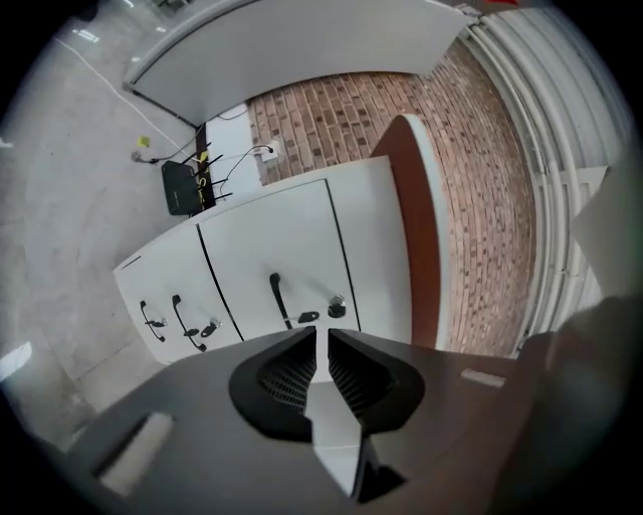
> depth of the small lock at 337,305
[1] 18.3 cm
[2] 11.5 cm
1
> Which one is less deep in the scene, the black handle at 276,301 or the spot at pixel 236,178?
[1] the spot at pixel 236,178
[2] the black handle at 276,301
2
> Between the spot at pixel 446,248 and the spot at pixel 456,226, which is at greater depth?
[1] the spot at pixel 456,226
[2] the spot at pixel 446,248
1
> What distance is the spot at pixel 447,166 from the camera at?
[1] 15.1 cm
[2] 31.4 cm
[3] 65.2 cm
[4] 135.5 cm
3
